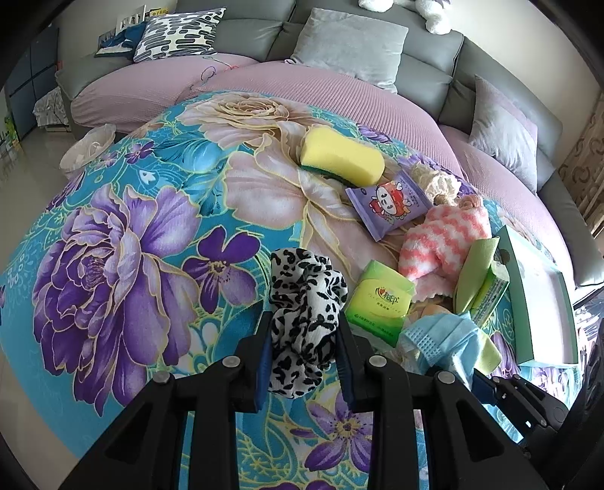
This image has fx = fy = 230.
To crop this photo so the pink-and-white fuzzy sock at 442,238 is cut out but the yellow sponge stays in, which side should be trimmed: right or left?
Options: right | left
right
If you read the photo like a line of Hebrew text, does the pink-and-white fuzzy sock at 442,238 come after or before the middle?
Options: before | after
before
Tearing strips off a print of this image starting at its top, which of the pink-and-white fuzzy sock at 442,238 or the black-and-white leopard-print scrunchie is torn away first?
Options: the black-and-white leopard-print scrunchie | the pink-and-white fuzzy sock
the pink-and-white fuzzy sock
